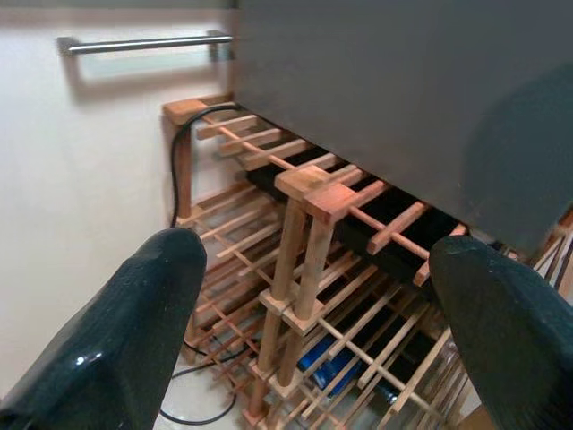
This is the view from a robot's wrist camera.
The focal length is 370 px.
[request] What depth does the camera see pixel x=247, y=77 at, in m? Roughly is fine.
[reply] 0.48 m
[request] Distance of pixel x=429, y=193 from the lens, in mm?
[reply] 359 mm
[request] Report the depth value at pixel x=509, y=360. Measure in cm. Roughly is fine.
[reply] 7 cm
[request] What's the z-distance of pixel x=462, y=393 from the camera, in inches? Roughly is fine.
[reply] 17 in
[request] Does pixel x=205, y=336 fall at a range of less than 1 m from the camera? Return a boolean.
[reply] True
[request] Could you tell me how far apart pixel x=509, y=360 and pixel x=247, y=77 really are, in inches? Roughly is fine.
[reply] 18 in
